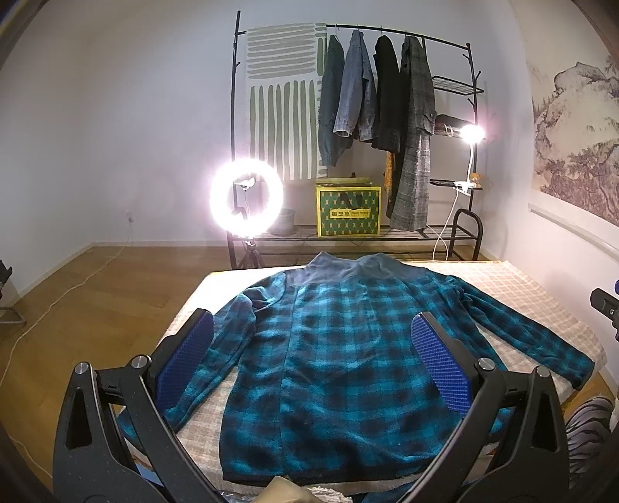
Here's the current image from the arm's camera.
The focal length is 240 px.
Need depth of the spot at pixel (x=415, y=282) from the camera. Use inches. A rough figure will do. 25
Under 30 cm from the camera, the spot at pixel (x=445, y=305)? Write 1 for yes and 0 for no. 0
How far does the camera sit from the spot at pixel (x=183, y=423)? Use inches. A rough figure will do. 10
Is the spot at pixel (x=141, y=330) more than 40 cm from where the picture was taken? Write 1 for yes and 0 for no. 1
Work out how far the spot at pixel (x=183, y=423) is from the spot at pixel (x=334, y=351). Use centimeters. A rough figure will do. 31
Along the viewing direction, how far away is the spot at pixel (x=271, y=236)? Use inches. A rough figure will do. 52
